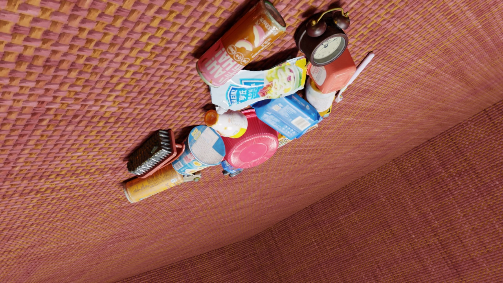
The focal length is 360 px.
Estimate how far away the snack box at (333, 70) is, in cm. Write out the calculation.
Edges: (314, 83), (355, 63)
Physical size parallel to the image plane ≈ 9.0 cm
Apparent size = √((355 − 314)² + (83 − 63)²) = 46 px
Depth = focal length × physical size ÷ apparent size = 360 × 9.0 ÷ 46 = 70.4 cm
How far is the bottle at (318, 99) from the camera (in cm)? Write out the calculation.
Edges: (305, 89), (332, 104)
Physical size parallel to the image plane ≈ 7.4 cm
Apparent size = √((332 − 305)² + (104 − 89)²) = 31 px
Depth = focal length × physical size ÷ apparent size = 360 × 7.4 ÷ 31 = 85.9 cm
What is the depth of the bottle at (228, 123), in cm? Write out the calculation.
Edges: (204, 120), (247, 126)
Physical size parallel to the image plane ≈ 9.4 cm
Apparent size = √((247 − 204)² + (126 − 120)²) = 43 px
Depth = focal length × physical size ÷ apparent size = 360 × 9.4 ÷ 43 = 78.7 cm
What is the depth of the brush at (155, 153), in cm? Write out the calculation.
Edges: (128, 172), (173, 133)
Physical size parallel to the image plane ≈ 13.2 cm
Apparent size = √((173 − 128)² + (172 − 133)²) = 60 px
Depth = focal length × physical size ÷ apparent size = 360 × 13.2 ÷ 60 = 79.2 cm
